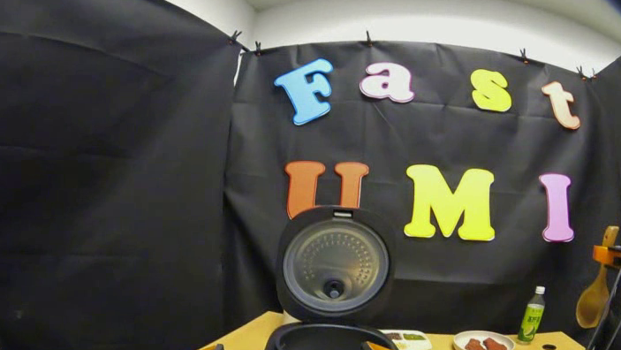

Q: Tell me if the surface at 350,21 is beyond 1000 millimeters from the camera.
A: Yes
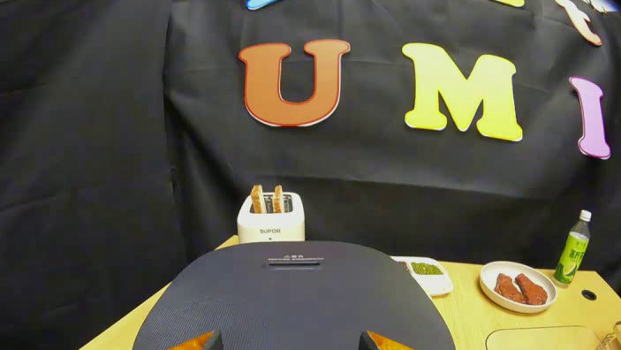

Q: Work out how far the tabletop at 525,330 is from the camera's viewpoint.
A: Approximately 325 millimeters
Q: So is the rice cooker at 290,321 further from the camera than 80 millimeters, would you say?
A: Yes
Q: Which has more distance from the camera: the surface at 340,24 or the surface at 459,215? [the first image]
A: The surface at 340,24
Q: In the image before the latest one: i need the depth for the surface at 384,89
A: Approximately 1142 millimeters
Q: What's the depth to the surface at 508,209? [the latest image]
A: Approximately 684 millimeters
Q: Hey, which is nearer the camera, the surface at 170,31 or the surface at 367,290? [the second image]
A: The surface at 367,290
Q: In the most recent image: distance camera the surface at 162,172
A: Approximately 817 millimeters
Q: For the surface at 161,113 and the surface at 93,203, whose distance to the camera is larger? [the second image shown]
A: The surface at 161,113
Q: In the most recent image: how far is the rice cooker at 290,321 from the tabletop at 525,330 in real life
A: Approximately 488 millimeters
